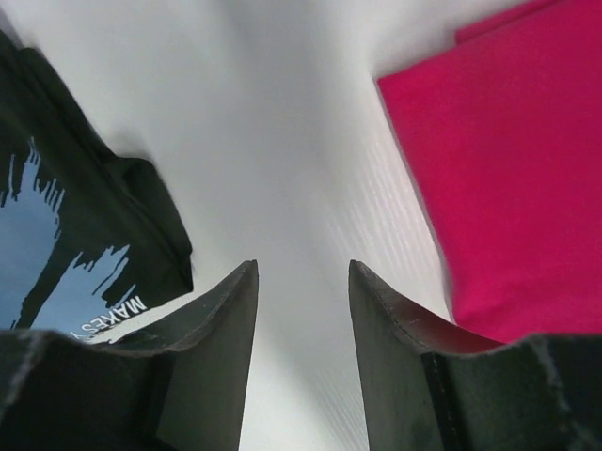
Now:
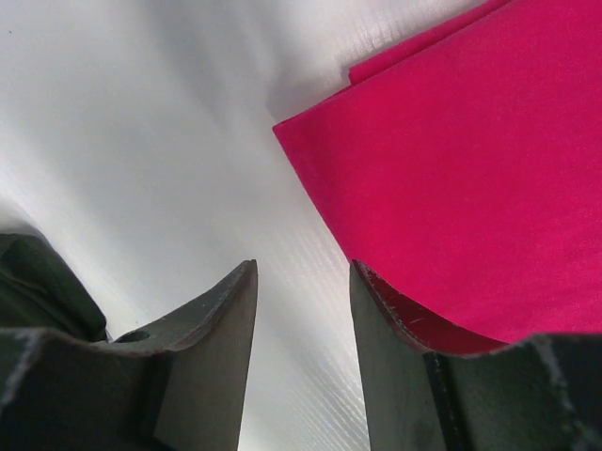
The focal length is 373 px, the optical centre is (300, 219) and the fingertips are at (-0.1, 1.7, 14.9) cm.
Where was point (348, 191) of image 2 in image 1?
[438, 142]
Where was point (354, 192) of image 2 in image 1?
[443, 143]
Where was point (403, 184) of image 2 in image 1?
[491, 139]
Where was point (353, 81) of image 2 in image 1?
[458, 40]
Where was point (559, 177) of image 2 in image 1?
out of view
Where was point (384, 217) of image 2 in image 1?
[468, 169]
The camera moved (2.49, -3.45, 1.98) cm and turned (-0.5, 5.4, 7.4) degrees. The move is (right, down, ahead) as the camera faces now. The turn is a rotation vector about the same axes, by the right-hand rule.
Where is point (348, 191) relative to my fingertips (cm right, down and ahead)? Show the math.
Same point in image 1: (438, 142)
Lens distortion: small
Corrected for the turn = (438, 142) rotated by (0.5, -5.4, -7.4) degrees = (389, 126)
Shift in y = 126 - 191 = -65 px
Pixels from centre = 126 - 219 = -93 px
Depth = (focal length × move down - pixels from centre × move ahead) / shift = (373 × (-3.45) - (-93) × 1.98) / (-65) = (-1286.85 - (-184.14)) / (-65) = -1102.71 / (-65) = 17.0 cm
Right of the camera = (x - centre x) × depth / focal length = (348 - 300) × 17.0 / 373 = 2.2 cm
Down from the camera = (y - centre y) × depth / focal length = (191 - 219) × 17.0 / 373 = -1.3 cm
Offset = (right, down, depth) - fingertips = (2.2, -1.3, 17.0) - (-0.1, 1.7, 14.9) = (2.3, -3.0, 2.1) cm
Between the fingers? no
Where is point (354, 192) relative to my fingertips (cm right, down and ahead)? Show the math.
Same point in image 1: (443, 143)
Lens distortion: small
Corrected for the turn = (443, 143) rotated by (0.5, -5.4, -7.4) degrees = (394, 127)
Shift in y = 127 - 192 = -65 px
Pixels from centre = 127 - 219 = -92 px
Depth = (focal length × move down - pixels from centre × move ahead) / shift = (373 × (-3.45) - (-92) × 1.98) / (-65) = (-1286.85 - (-182.16)) / (-65) = -1104.69 / (-65) = 17.0 cm
Right of the camera = (x - centre x) × depth / focal length = (354 - 300) × 17.0 / 373 = 2.5 cm
Down from the camera = (y - centre y) × depth / focal length = (192 - 219) × 17.0 / 373 = -1.2 cm
Offset = (right, down, depth) - fingertips = (2.5, -1.2, 17.0) - (-0.1, 1.7, 14.9) = (2.6, -2.9, 2.1) cm
Between the fingers? no
